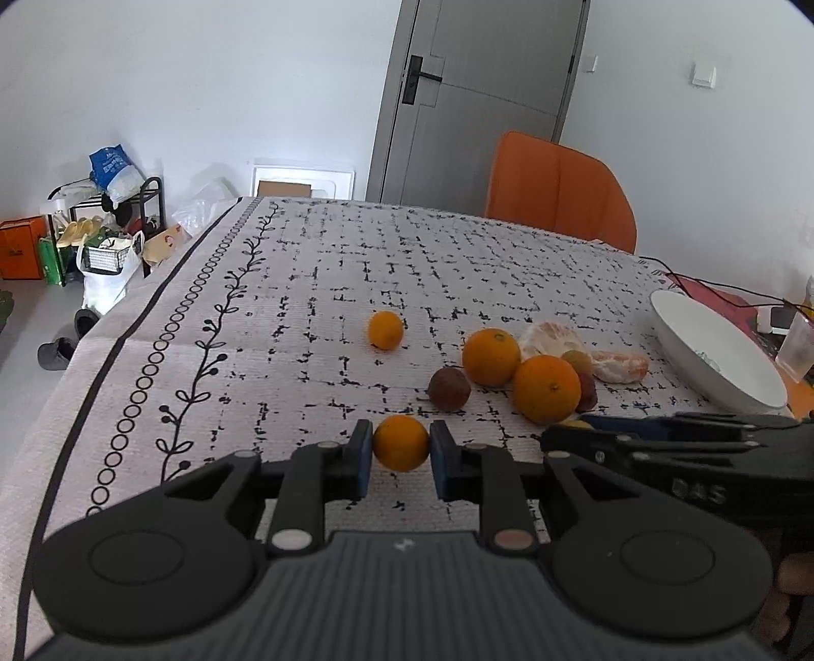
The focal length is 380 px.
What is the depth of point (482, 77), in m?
1.395
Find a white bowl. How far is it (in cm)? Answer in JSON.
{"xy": [707, 350], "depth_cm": 34.6}
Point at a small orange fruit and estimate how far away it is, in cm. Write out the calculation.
Pixel: (490, 359)
Opposite edges: (491, 328), (491, 387)
Apparent span = 387 − 328 = 59 px
Actual span ≈ 3.7 cm
Distance = focal length × actual span / apparent span = 380 × 3.7 / 59 = 23.8 cm
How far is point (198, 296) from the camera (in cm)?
25.9
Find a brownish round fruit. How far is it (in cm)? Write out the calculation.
Pixel: (447, 391)
Opposite edges: (433, 374), (464, 404)
Apparent span = √((464 − 433)² + (404 − 374)²) = 43 px
Actual span ≈ 2.4 cm
Distance = focal length × actual span / apparent span = 380 × 2.4 / 43 = 21.2 cm
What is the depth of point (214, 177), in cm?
149.4
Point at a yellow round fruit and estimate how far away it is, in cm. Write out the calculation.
Pixel: (385, 329)
Opposite edges: (385, 310), (385, 350)
Apparent span = 350 − 310 = 40 px
Actual span ≈ 2.6 cm
Distance = focal length × actual span / apparent span = 380 × 2.6 / 40 = 24.7 cm
